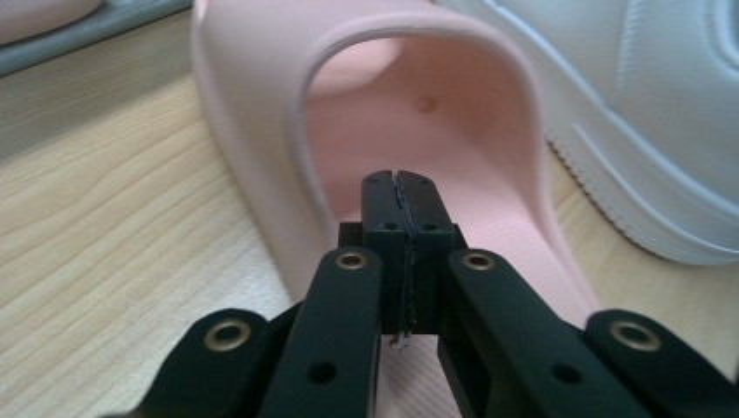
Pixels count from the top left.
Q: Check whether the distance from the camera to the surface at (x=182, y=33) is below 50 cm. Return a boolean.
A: true
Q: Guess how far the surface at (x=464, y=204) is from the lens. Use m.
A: approximately 0.143 m
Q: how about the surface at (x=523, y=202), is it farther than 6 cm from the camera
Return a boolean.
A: true
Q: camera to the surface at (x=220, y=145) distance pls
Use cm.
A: approximately 15.3 cm
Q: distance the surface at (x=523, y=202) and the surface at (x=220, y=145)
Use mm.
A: approximately 119 mm
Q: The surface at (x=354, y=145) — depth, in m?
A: approximately 0.167 m
